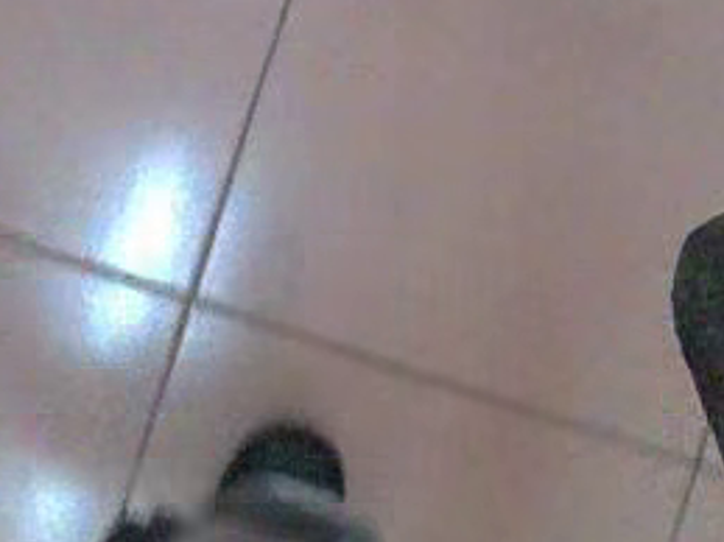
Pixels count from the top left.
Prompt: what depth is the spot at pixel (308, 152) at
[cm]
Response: Roughly 64.6 cm.

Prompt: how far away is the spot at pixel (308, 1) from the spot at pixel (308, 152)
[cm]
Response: Roughly 8.8 cm.

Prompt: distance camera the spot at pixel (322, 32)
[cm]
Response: Roughly 64.5 cm.

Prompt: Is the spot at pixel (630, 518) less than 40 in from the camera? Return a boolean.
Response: True

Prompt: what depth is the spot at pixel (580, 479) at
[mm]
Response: Roughly 667 mm.

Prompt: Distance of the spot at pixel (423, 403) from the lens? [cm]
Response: Roughly 65.8 cm.

